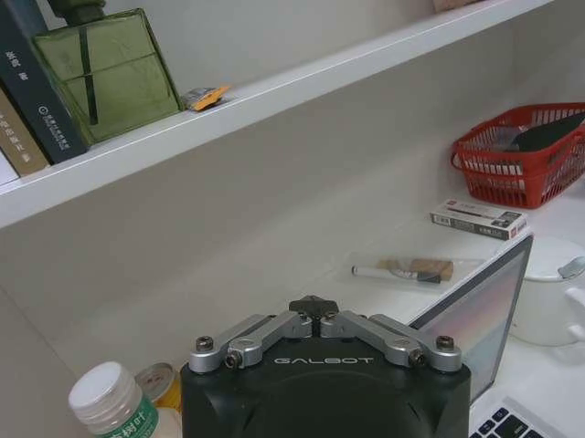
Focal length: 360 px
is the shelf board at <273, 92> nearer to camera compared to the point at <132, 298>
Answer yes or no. Yes
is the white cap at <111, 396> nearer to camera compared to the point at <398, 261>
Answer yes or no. Yes
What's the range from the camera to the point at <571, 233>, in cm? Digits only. 54.7
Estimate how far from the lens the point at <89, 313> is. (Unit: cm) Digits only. 46.7
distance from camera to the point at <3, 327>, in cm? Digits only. 37.3
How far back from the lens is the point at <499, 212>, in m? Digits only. 0.610
